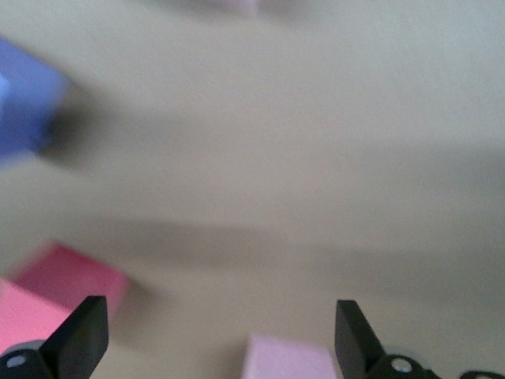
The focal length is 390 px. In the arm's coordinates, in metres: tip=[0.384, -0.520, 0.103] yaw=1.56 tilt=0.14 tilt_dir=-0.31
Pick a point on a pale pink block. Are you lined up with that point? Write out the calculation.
Pale pink block: pixel (289, 374)
Where the gripper would land: (238, 225)
Gap right in the image ≈ 0.035 m
Gap up in the image ≈ -0.102 m
Image right, in the arm's axes = (cos(yaw), sin(yaw)) = (cos(1.56), sin(1.56)) = (0.011, 1.000)
Image up, in the arm's axes = (-sin(yaw), cos(yaw)) = (-1.000, 0.011)
Move = gap right × image right + gap up × image up = 0.035 × (0.011, 1.000) + (-0.102) × (-1.000, 0.011) = (0.102, 0.034) m
New position = tip + move = (0.384, -0.520) + (0.102, 0.034) = (0.486, -0.486) m
Distance to move = √(0.102² + 0.034²) = 0.108 m
Lined up (within 0.02 m)? 0.108 ≥ 0.02, so no
